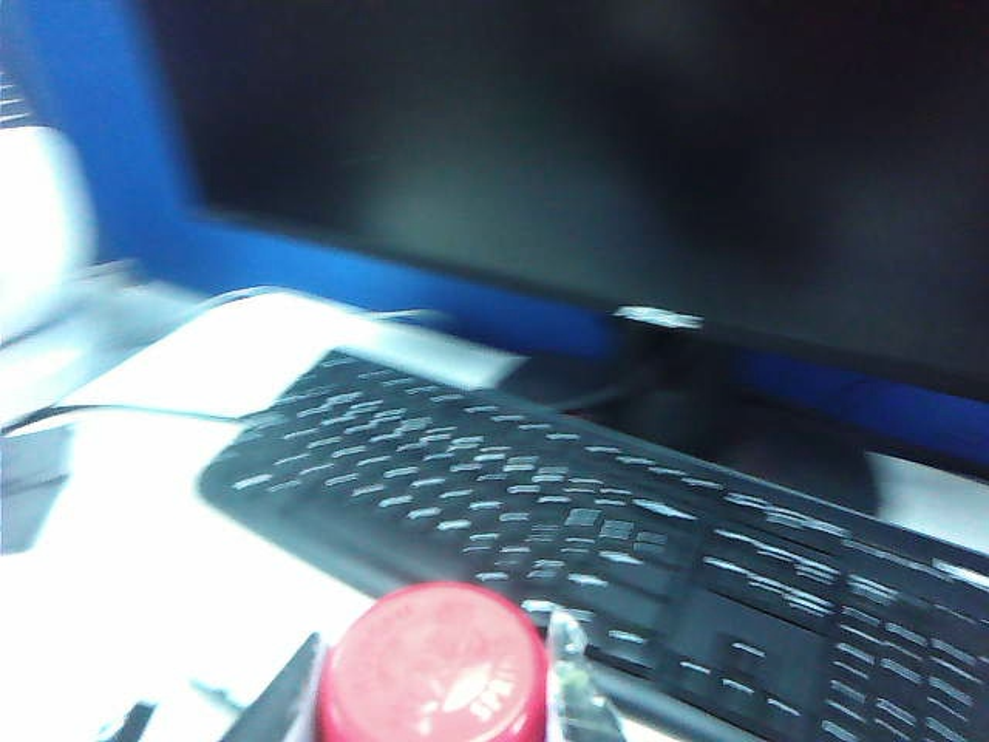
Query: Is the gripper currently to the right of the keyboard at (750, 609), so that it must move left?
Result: no
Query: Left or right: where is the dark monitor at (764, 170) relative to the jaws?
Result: From what I can see, right.
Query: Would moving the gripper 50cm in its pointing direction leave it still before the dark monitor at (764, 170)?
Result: no
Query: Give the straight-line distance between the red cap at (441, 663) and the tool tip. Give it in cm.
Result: Close to 0.4cm.
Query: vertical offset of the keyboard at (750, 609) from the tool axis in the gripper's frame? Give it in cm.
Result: It's 19.1cm down in the gripper's frame.
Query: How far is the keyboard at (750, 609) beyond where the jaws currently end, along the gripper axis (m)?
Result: 0.167m.
